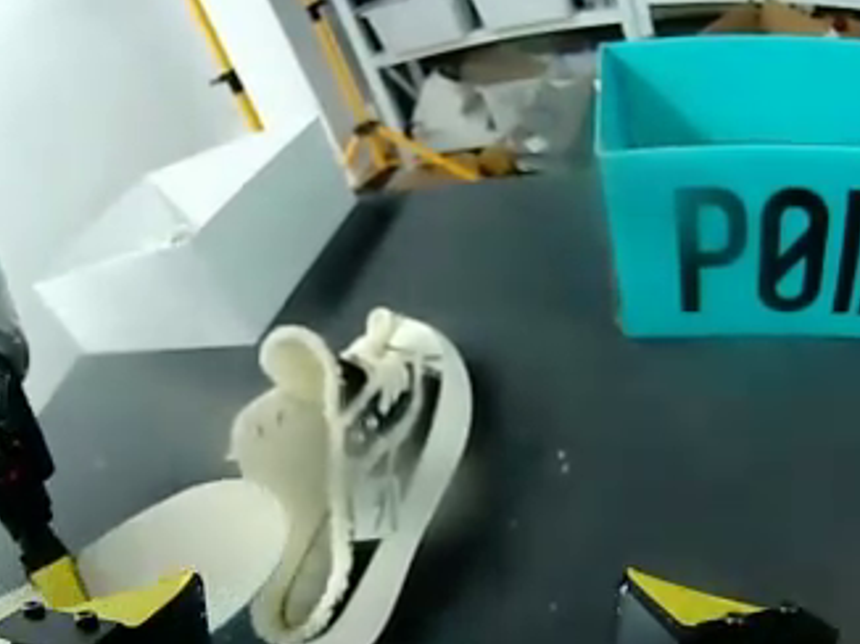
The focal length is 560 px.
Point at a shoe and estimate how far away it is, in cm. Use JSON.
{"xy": [354, 436], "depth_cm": 30.7}
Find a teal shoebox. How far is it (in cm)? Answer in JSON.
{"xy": [800, 186], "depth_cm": 26.5}
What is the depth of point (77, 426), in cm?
61.6
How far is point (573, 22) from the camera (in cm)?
176.7
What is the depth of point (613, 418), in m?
0.364
